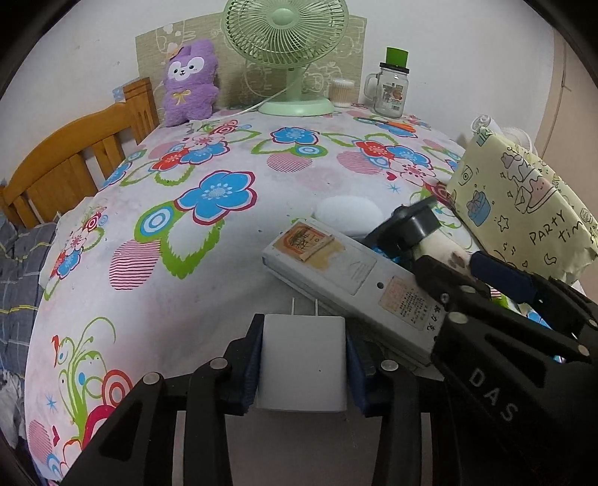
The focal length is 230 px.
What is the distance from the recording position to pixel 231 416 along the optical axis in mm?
94

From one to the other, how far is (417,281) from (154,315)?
0.168 m

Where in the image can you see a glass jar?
[391,87]

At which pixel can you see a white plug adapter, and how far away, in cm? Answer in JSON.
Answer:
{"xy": [302, 362], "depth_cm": 9.4}

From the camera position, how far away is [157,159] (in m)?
0.278

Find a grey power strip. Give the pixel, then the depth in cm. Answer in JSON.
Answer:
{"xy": [355, 276], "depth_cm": 12.7}

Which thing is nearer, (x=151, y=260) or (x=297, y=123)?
(x=151, y=260)

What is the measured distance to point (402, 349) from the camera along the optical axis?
10.8 centimetres

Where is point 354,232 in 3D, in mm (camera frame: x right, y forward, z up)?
(37, 155, 20)

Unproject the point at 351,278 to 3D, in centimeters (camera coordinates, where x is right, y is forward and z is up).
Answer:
(2.8, 12.6, -1.0)

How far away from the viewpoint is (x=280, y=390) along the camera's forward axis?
0.088 m

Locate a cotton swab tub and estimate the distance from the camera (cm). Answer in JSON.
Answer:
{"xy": [342, 91], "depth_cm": 43.9}

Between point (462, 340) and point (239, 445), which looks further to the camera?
point (239, 445)

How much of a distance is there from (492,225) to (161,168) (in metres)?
0.393

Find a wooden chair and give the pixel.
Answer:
(75, 160)

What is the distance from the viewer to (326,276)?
127mm

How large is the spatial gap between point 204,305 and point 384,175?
23.1 cm

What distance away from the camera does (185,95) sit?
13.74 inches

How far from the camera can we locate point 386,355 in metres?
0.117

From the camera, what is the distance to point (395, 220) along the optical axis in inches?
5.12

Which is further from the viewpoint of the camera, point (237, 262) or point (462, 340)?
point (237, 262)

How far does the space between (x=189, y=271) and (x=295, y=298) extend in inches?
3.10

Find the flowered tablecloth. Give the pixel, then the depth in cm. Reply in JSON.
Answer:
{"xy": [209, 239], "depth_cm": 17.0}
